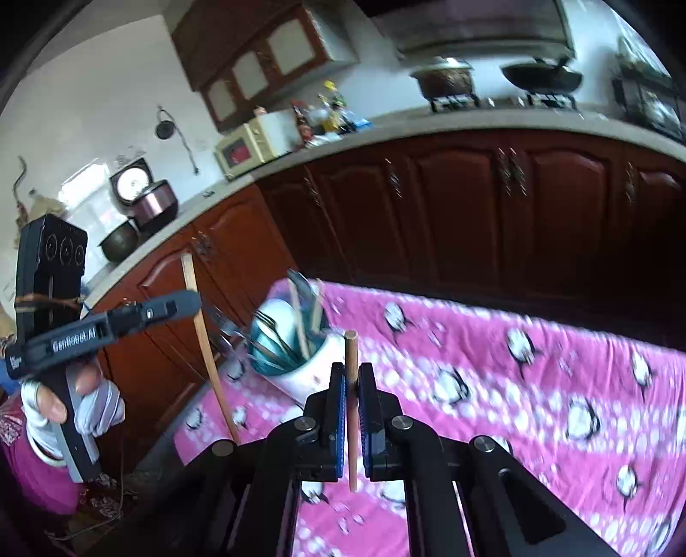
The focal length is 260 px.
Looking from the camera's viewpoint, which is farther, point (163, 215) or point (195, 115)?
point (195, 115)

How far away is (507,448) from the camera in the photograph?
22.8 centimetres

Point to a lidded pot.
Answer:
[445, 76]

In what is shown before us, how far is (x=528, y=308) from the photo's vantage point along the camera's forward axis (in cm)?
90.8

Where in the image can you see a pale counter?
(386, 124)

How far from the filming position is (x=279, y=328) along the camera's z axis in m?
0.375

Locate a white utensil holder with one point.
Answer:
(299, 365)

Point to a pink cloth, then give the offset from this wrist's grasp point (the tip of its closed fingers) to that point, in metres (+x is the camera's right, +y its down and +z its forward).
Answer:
[535,385], offset (0.236, 0.065, 0.127)

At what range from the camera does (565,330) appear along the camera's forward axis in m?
0.249

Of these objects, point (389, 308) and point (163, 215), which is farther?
point (163, 215)

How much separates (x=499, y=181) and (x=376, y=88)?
36.36 inches

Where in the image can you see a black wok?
(542,76)

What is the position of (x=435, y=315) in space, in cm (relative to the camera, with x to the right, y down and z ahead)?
(12.8, 1.5, 36.5)

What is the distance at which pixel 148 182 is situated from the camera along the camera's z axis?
1077 mm

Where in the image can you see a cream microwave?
(248,145)

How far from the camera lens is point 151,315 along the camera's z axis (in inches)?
5.59

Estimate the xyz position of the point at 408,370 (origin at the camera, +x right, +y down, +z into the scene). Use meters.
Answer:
(0.090, 0.095, 0.365)

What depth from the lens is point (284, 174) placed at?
1.115m

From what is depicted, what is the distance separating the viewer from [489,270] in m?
0.912

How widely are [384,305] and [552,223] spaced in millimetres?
697

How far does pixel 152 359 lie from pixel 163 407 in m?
0.265

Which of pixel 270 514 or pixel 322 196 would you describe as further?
pixel 322 196

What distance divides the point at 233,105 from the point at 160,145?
54.7cm
